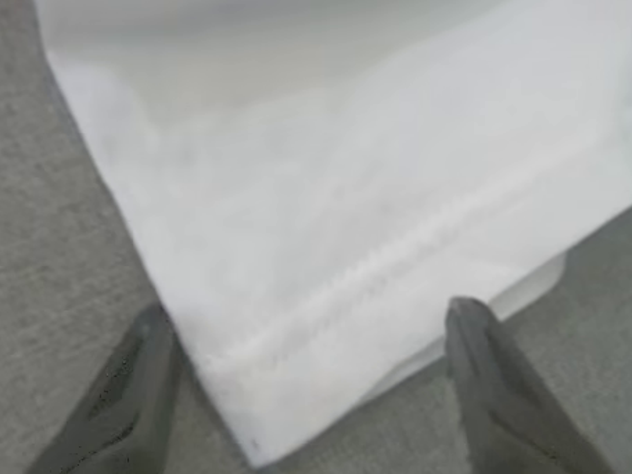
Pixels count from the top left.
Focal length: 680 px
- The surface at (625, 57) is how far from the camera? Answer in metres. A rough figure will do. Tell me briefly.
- 0.13 m, roughly.
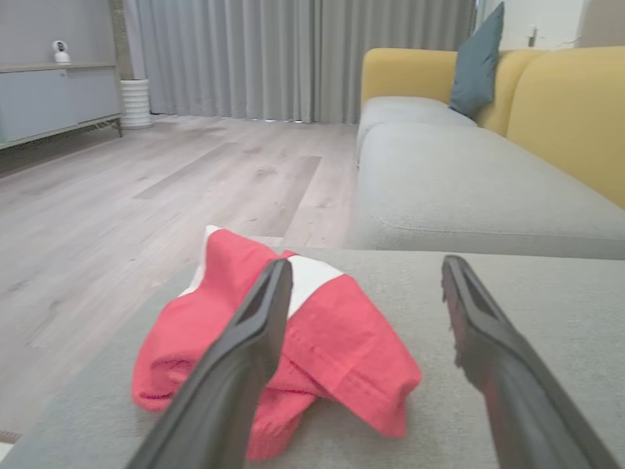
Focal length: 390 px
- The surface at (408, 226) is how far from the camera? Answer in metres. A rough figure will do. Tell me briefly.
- 0.67 m, roughly.
